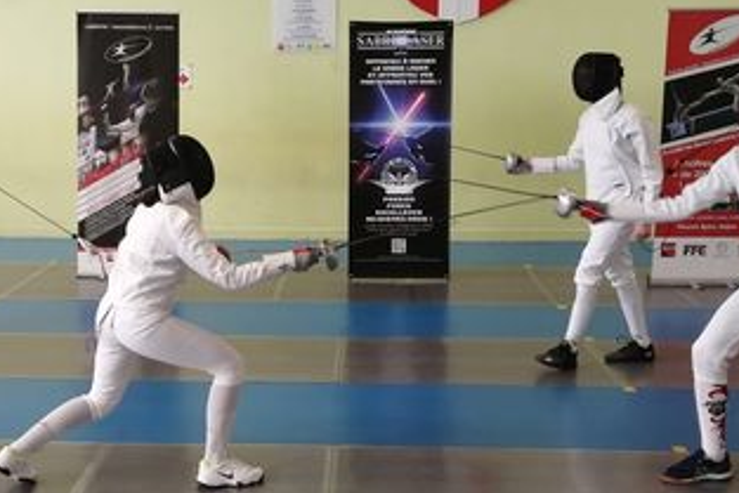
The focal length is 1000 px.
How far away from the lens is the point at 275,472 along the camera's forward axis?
3886mm

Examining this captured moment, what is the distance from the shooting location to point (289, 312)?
6.39 m

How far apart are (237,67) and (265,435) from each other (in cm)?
492

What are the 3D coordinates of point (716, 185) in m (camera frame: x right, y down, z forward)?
(1.28, -0.23, 3.79)

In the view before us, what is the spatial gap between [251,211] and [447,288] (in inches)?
94.2

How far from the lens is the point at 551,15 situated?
850 cm

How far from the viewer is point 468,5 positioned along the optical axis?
843 centimetres

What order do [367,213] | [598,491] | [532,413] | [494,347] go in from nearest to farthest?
1. [598,491]
2. [532,413]
3. [494,347]
4. [367,213]

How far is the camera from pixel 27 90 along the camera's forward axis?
28.2ft

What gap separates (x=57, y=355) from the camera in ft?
17.7

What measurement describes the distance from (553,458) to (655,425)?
0.65 meters

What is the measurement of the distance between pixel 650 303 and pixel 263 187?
352 cm

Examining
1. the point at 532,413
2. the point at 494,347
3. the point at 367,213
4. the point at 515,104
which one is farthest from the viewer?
the point at 515,104

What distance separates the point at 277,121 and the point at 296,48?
25.5 inches

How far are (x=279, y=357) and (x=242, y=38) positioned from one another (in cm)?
396

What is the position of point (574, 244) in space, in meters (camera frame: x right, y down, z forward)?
(1.76, -0.02, 8.73)

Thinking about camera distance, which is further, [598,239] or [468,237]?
[468,237]

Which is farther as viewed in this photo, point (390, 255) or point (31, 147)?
point (31, 147)

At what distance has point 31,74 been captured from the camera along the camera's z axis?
8.58m

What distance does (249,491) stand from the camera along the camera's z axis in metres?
3.70

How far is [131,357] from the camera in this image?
364 cm

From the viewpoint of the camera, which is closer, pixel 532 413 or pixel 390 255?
pixel 532 413

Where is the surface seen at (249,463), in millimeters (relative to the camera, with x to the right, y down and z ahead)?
(-483, 868, 3962)
